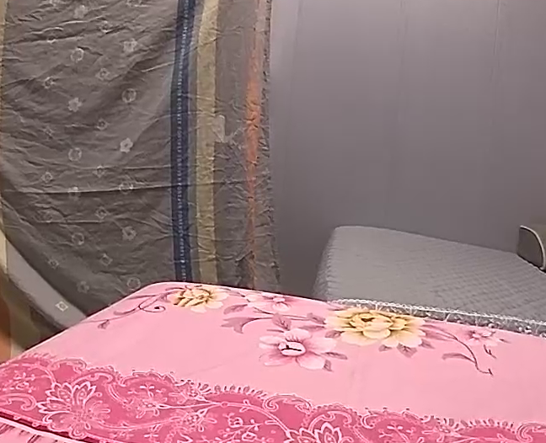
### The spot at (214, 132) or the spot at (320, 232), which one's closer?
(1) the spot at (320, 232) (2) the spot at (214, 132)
(2)

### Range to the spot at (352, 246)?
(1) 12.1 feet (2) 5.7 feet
(2)

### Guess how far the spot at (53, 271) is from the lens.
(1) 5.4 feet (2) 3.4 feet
(1)

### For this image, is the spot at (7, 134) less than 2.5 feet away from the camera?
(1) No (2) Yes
(1)

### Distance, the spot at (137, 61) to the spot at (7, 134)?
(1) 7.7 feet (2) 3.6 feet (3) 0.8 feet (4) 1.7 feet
(4)

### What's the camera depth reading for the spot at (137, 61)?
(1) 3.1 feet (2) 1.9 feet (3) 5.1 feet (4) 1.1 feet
(3)

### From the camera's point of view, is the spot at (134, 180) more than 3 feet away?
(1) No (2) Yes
(2)

